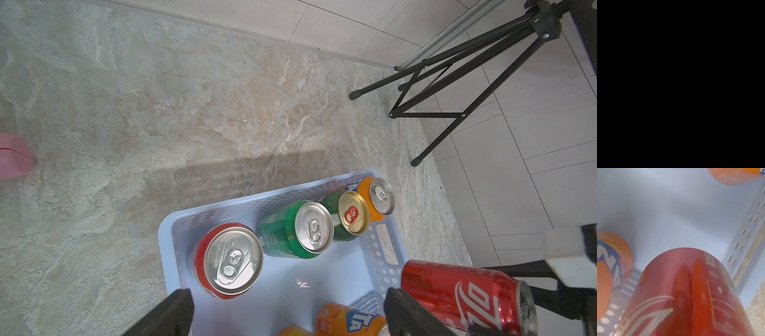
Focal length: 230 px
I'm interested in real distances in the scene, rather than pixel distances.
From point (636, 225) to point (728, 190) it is 0.110 m.
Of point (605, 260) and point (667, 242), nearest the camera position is point (605, 260).
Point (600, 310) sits 0.171 m from the camera.
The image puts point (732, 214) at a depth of 0.263 m.
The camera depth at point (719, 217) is 0.264 m.
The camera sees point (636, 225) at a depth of 0.268 m.
